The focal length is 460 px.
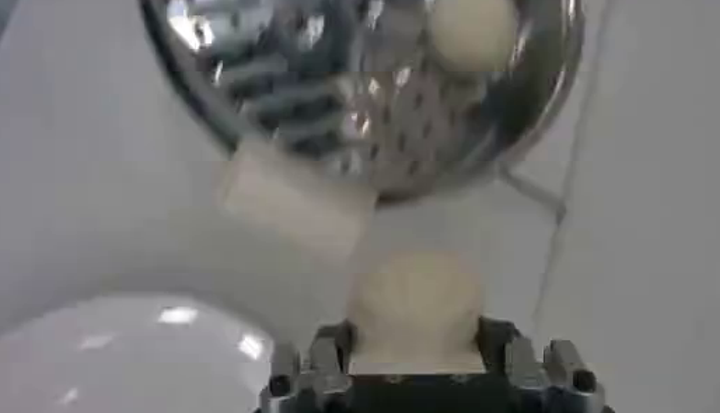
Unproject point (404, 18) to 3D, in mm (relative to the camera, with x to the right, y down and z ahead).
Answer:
(34, -144, 354)

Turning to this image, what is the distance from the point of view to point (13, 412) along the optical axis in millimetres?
367

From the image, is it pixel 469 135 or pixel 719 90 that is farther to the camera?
pixel 719 90

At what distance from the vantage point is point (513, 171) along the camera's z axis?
0.548 meters

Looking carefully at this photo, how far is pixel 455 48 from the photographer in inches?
13.56

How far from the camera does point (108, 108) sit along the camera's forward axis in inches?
16.61

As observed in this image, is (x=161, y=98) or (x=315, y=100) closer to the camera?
(x=315, y=100)

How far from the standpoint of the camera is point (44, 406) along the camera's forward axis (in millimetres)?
375

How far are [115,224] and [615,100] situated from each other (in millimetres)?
618

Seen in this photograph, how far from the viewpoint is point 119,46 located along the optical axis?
432mm

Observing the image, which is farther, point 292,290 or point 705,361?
point 705,361

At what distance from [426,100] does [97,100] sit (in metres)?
0.290

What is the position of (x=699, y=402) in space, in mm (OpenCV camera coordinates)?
(483, 279, 599)

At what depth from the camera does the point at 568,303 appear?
548 millimetres

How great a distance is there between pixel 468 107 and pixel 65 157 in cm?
34.3

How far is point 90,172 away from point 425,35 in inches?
12.07

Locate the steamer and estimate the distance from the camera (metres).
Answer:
(364, 56), 0.342 metres

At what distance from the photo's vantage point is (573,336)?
1.786 ft
